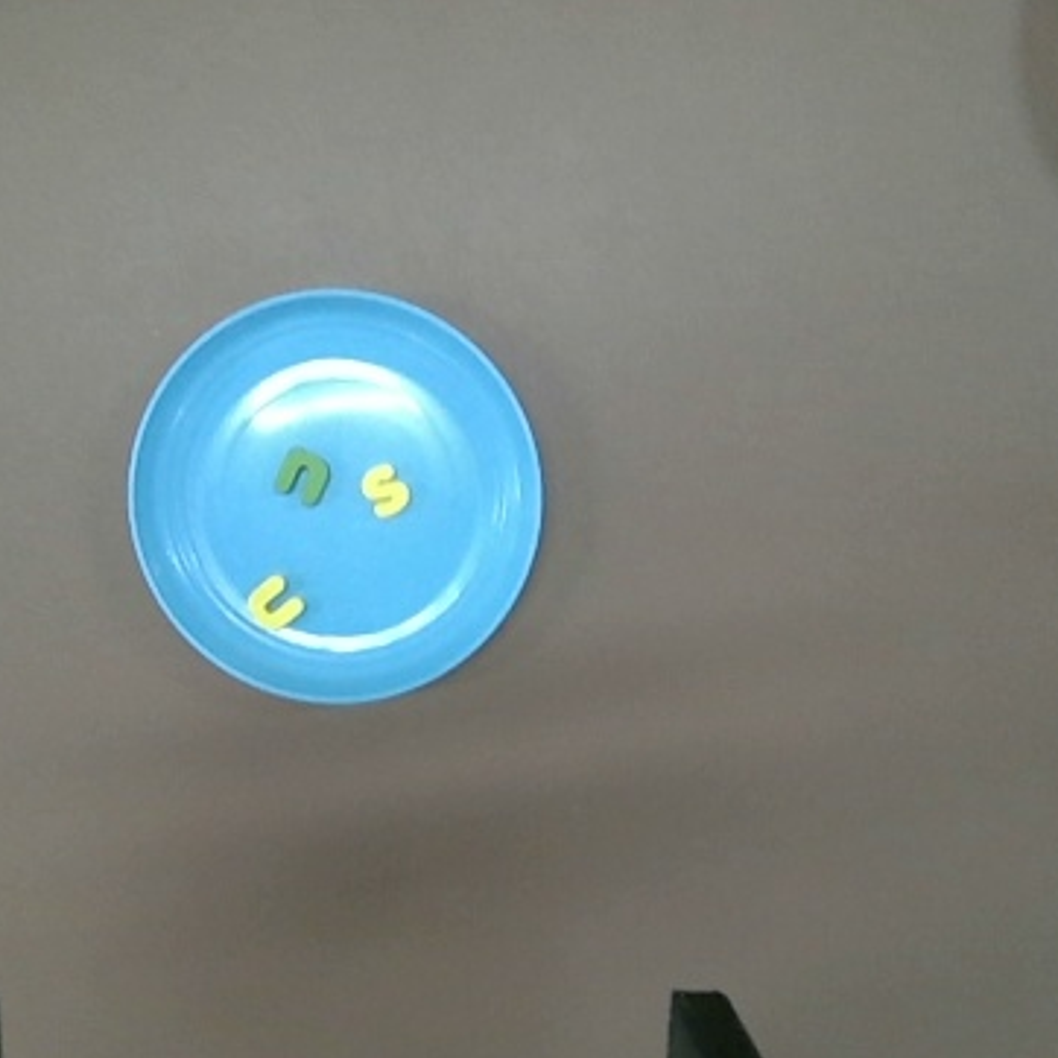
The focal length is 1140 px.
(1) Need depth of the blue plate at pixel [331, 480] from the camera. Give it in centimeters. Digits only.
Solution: 55.6
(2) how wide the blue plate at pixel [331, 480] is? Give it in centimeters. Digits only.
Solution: 19.6
